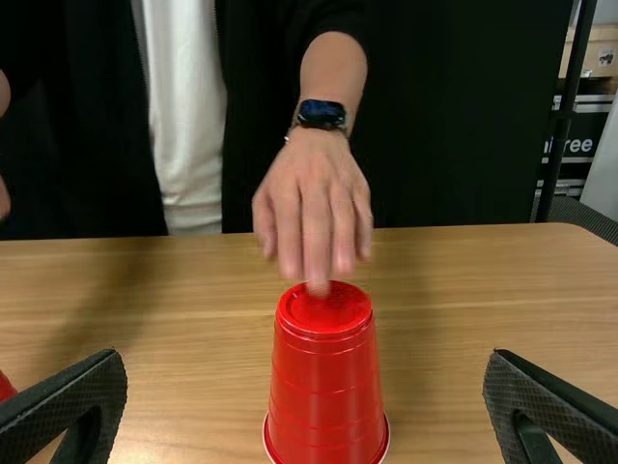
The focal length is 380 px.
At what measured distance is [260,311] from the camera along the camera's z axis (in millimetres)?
434

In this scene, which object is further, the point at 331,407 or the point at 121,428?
the point at 121,428

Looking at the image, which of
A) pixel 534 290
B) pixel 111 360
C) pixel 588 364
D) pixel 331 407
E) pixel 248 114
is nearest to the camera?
pixel 111 360

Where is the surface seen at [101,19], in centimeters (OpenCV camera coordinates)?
(-29.3, -31.2, 54.1)

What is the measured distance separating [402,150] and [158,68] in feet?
1.70

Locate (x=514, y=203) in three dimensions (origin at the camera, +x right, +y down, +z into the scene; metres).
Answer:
(0.517, -0.074, 0.911)

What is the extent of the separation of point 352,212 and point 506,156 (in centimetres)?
75.5

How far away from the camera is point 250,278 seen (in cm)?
50.4

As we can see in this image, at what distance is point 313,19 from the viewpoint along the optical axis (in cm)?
49.3

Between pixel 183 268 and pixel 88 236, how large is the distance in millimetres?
270

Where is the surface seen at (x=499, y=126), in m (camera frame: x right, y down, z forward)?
(0.439, -0.240, 0.829)

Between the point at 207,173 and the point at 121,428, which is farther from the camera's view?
the point at 207,173

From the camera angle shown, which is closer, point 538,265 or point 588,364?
point 588,364

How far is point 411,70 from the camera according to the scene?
0.77m

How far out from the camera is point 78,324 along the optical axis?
0.42m

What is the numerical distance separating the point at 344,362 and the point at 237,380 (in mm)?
156

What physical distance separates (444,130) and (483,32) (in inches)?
7.98

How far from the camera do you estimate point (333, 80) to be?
40.2 centimetres

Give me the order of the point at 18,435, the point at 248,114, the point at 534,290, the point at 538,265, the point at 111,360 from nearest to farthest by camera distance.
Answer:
the point at 18,435, the point at 111,360, the point at 534,290, the point at 538,265, the point at 248,114

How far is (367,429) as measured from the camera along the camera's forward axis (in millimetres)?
241

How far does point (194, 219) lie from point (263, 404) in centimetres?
42.3

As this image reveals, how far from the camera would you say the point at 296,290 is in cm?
26.0

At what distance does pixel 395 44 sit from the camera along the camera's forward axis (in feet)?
2.47
